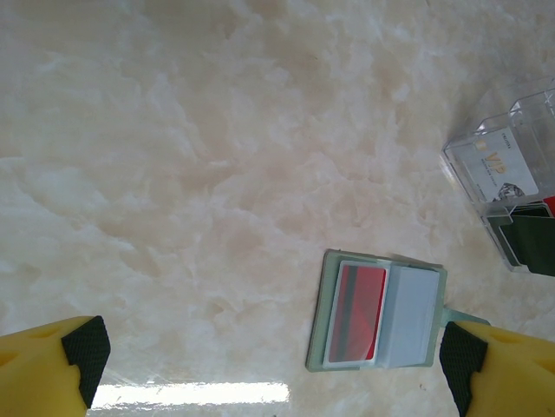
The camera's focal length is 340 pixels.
Is the red credit card located at (x=362, y=282) positioned to the left or right of the gripper in this frame? Answer: Right
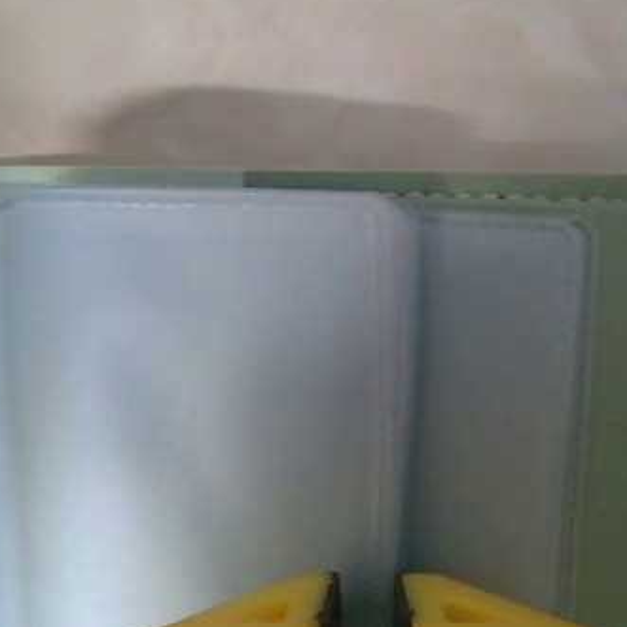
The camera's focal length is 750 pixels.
Is the grey-green bifold card holder located at (x=150, y=394) positioned to the left or right of the gripper in this frame? Answer: Left
